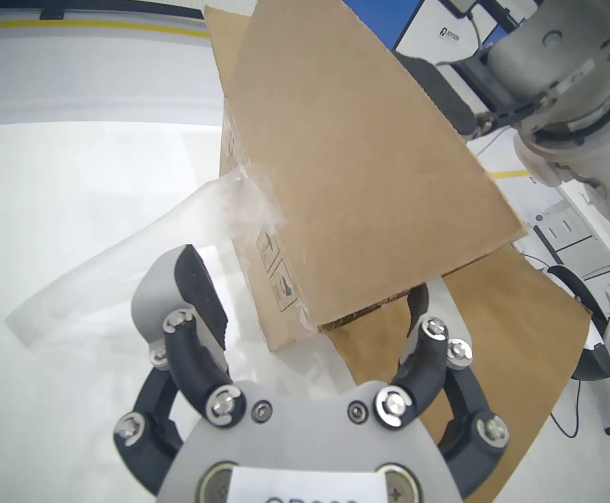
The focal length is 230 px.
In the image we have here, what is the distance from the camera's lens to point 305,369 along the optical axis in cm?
29.0

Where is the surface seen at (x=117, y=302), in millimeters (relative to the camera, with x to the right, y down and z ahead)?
(-216, 57, 244)

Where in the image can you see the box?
(363, 157)

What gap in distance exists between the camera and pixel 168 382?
0.075 metres

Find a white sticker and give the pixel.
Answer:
(306, 489)

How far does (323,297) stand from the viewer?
0.475ft

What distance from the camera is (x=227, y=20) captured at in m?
0.235

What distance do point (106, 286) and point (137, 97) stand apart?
1.355m

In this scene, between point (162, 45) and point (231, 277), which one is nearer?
point (231, 277)

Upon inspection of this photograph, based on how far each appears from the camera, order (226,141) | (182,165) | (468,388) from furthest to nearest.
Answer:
(182,165), (226,141), (468,388)

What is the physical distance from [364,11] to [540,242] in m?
2.840

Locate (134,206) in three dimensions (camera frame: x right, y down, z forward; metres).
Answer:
(-0.240, -0.062, 0.299)

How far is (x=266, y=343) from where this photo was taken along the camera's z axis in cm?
28.3

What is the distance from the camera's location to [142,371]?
227 mm

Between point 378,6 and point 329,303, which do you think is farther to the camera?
point 378,6

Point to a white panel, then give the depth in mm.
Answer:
(452, 28), 2401 mm

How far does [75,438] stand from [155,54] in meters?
1.959

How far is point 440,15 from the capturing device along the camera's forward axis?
2.219m

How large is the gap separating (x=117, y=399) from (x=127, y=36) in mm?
2129

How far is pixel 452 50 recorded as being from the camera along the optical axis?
2.681 meters
